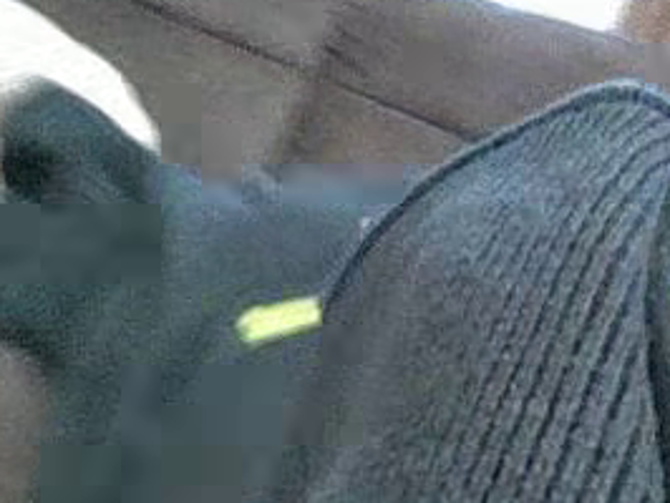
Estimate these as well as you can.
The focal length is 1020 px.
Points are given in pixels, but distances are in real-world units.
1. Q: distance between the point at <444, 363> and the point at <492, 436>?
0.007 m
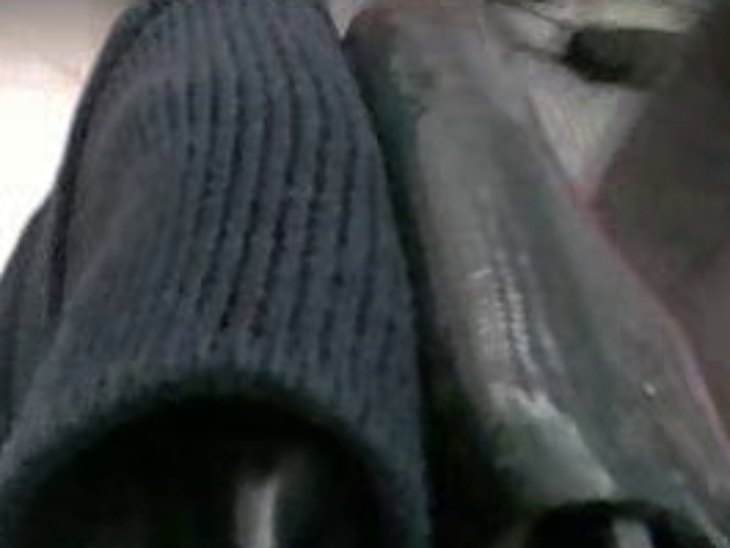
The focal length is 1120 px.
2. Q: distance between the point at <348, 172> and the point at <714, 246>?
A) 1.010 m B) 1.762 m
A) 1.010 m
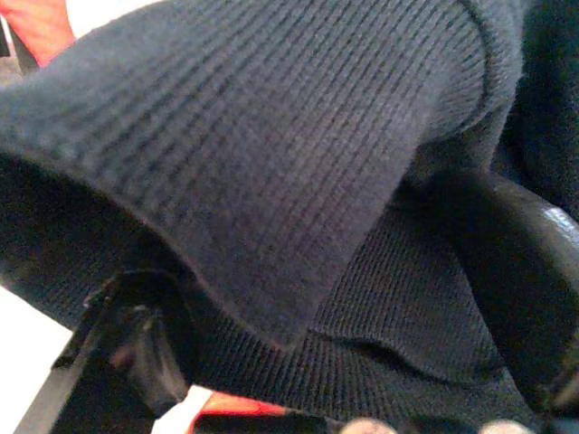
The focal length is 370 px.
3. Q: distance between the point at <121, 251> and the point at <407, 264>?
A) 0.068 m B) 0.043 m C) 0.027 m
A) 0.068 m
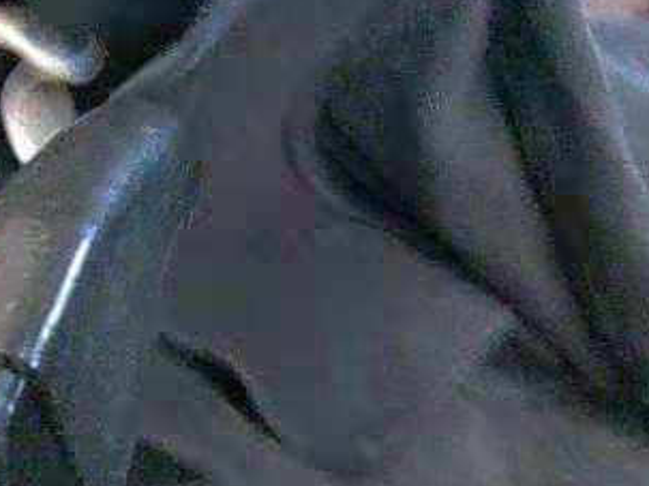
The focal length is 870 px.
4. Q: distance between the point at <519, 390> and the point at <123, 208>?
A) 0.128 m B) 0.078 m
B) 0.078 m
